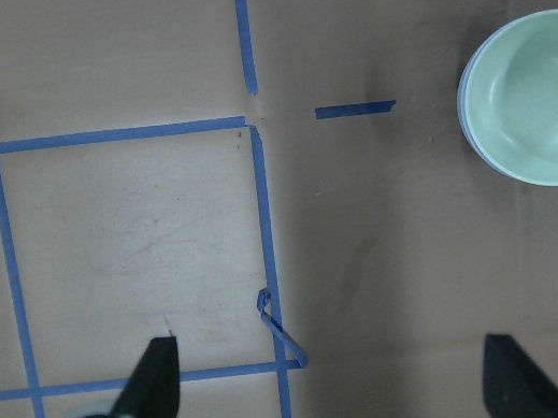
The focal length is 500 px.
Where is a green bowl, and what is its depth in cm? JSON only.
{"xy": [557, 96], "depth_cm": 44.1}
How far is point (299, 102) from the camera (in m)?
0.451
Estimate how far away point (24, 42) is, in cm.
43.9
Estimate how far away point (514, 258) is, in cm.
47.5
